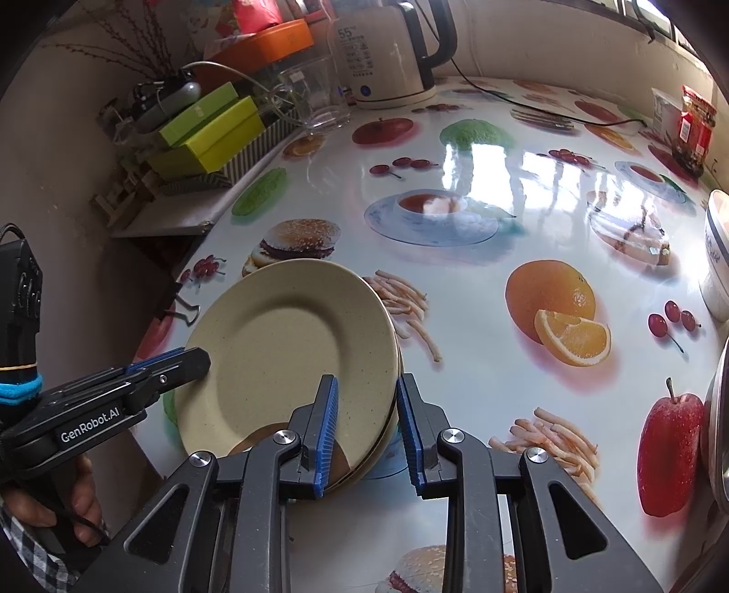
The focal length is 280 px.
The 3D distance between the surface at (351,262) and the surface at (411,204) comes to 7.4 cm.
The 3D distance between the surface at (384,386) and the surface at (276,286) comes to 9.3 cm.
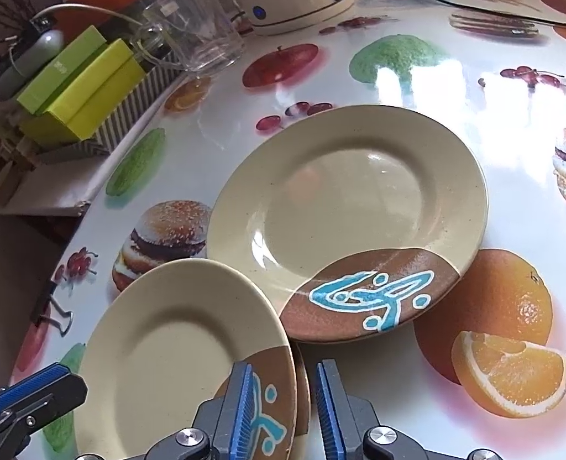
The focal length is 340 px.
The 3D distance between the surface at (270,89) and the surface at (145,70) comes to 27.7 cm.
The 3D distance between the surface at (495,179) and the surface at (132,305) comes to 20.9 cm.
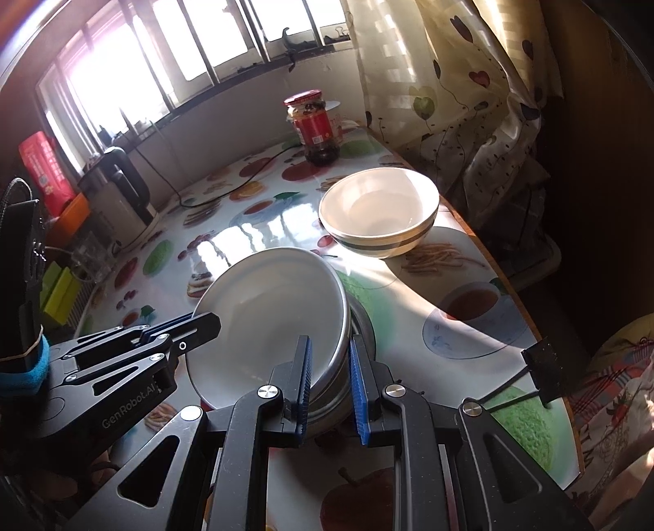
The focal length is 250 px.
The 3D distance between the surface at (202,196) and the surface at (156,275) comes to 23.8 cm.
The 3D distance between the surface at (184,272) and the surface at (248,179) comes to 25.3 cm.
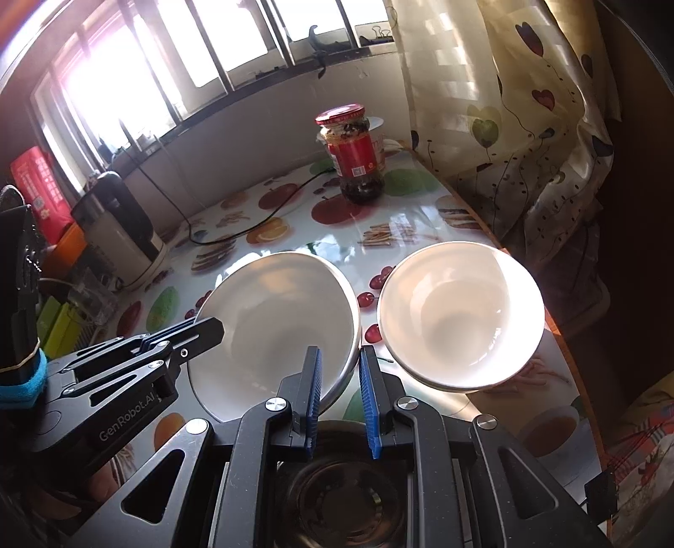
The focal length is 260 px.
The 3D distance between the surface at (427,302) and the surface at (298,90) comes to 50.2 cm.
The 3D distance between the surface at (318,181) and the surface at (412,328) comes to 36.8 cm.
